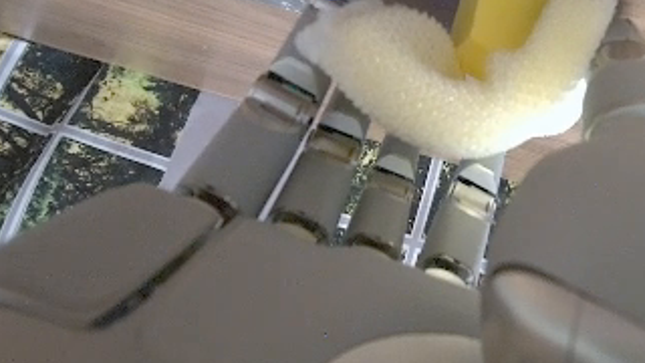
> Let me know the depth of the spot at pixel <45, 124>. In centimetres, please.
61.1 centimetres from the camera.
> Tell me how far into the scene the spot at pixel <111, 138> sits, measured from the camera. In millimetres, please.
The camera is 544 millimetres from the spot at pixel <111, 138>.
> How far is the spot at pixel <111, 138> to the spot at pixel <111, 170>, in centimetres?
It comes to 3.3 centimetres.
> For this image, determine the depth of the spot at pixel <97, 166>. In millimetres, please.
Looks like 541 millimetres.
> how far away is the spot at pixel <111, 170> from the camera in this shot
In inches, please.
About 21.1 inches from the camera.
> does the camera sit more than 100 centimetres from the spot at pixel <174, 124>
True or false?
false
